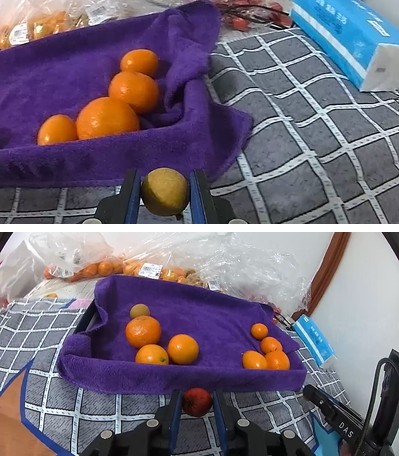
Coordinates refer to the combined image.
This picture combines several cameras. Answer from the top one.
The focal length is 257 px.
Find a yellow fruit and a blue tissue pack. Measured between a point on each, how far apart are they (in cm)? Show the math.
Yellow fruit: pixel (164, 192), depth ≈ 10.6 cm
Blue tissue pack: pixel (351, 33), depth ≈ 18.5 cm
Difference in the image plane ≈ 20.6 cm
Depth difference = 18.5 - 10.6 = 7.9 cm
Straight-line distance = √(difference in the image plane² + depth difference²) = √(20.6² + 7.9²) = 22.1 cm
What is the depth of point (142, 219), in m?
0.144
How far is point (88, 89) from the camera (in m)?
0.251
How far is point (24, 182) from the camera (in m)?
0.168
